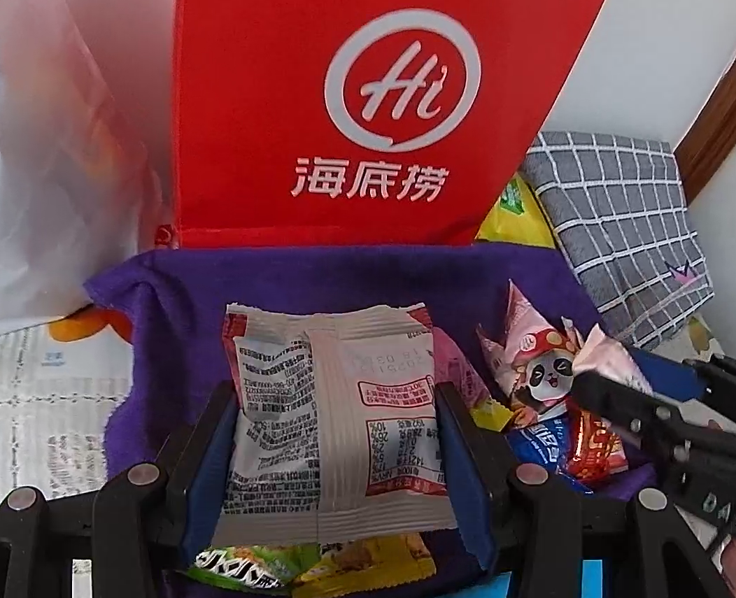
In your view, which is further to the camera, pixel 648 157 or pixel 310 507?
pixel 648 157

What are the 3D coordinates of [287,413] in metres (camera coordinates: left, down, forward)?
(0.020, 0.028, 0.103)

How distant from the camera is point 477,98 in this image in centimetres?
21.5

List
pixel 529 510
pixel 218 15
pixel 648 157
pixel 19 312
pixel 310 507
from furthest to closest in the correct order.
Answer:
pixel 648 157, pixel 19 312, pixel 218 15, pixel 310 507, pixel 529 510

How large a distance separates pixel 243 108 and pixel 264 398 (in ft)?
0.464

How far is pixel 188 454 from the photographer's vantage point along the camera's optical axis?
0.081 m

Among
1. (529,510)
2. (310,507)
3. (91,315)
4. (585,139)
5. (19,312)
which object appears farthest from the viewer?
(585,139)

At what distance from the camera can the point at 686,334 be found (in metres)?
0.417

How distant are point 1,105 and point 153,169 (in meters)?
0.168

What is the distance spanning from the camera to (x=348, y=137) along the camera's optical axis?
21.5cm

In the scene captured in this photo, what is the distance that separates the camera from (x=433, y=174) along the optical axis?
25.5cm

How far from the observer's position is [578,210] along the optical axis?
0.365 meters

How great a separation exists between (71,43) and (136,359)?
0.549ft

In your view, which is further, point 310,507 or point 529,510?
point 310,507

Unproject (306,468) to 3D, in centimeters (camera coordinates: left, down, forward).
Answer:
(1.4, 4.0, 9.5)

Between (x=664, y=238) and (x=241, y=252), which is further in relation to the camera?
(x=664, y=238)

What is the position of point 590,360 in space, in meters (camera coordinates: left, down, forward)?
(-0.103, 0.029, 0.180)

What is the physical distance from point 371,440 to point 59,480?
0.183 meters

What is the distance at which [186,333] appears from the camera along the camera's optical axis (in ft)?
0.784

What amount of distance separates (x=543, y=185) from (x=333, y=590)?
34.8 cm

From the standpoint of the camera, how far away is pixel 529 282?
13.42 inches

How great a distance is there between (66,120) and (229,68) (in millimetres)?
80

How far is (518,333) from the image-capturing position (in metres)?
0.262
